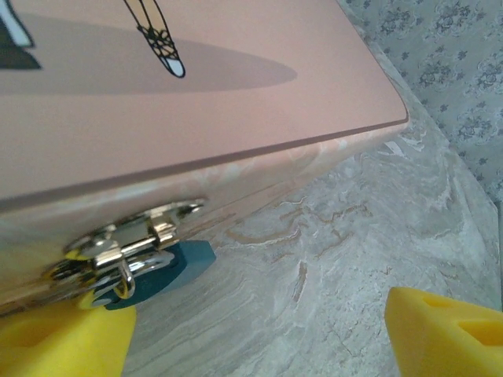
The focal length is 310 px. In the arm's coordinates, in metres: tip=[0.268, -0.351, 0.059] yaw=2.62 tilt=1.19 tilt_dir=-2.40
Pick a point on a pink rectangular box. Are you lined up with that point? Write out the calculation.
Pink rectangular box: at (236, 87)
Going straight down, the gripper lands at: (195, 329)
Error right in the image ~ -0.038 m (measured parallel to the ground, though from here the point appears right of the landing spot)
Error up in the image ~ 0.026 m
Image right, in the arm's axes = (cos(yaw), sin(yaw)) = (cos(2.62), sin(2.62)) = (-0.867, 0.498)
Image up, in the arm's axes = (-sin(yaw), cos(yaw)) = (-0.498, -0.867)
Move = error right * image right + error up * image up = -0.038 * (-0.867, 0.498) + 0.026 * (-0.498, -0.867) = (0.020, -0.041) m
Goal = tip + move = (0.268, -0.351) + (0.020, -0.041) = (0.288, -0.392) m
Distance to move = sqrt(0.020**2 + (-0.041)**2) = 0.046 m
Lined up (within 0.02 m)? 0.046 >= 0.02, so no
